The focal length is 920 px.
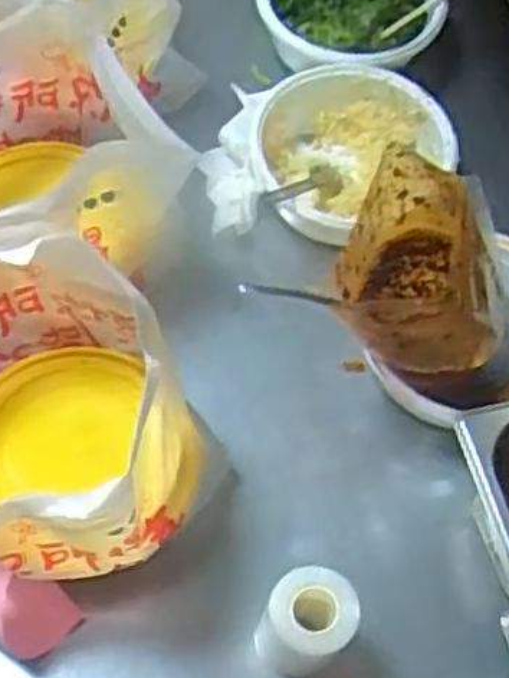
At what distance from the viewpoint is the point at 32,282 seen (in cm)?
62.8

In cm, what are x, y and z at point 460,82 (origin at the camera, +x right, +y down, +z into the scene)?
(20.1, -24.8, 96.6)

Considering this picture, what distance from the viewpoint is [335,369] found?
77.6cm

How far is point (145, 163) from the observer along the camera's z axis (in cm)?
67.3

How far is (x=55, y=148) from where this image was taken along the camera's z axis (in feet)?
2.51

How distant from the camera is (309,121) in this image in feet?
2.84

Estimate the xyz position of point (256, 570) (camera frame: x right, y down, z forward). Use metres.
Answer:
(0.002, 0.172, 0.668)

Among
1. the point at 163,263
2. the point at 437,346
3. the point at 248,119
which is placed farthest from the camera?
the point at 248,119

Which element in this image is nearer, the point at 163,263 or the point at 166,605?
the point at 166,605

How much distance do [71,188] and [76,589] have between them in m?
0.30

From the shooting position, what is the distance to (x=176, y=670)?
24.46 inches

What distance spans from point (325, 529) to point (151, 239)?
10.22 inches

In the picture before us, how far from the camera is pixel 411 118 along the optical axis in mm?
859

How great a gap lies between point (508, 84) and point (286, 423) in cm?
41.5

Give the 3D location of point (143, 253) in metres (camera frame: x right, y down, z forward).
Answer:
(-0.087, -0.065, 0.726)

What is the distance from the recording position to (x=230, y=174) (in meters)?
0.84

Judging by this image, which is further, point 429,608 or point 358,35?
point 358,35

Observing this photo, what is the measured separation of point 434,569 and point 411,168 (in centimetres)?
29.3

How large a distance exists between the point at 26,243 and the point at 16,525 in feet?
0.58

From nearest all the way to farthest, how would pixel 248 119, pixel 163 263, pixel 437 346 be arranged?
pixel 437 346 < pixel 163 263 < pixel 248 119

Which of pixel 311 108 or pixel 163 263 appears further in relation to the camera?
pixel 311 108

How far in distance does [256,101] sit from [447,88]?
219 millimetres

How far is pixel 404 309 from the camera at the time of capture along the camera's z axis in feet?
1.97
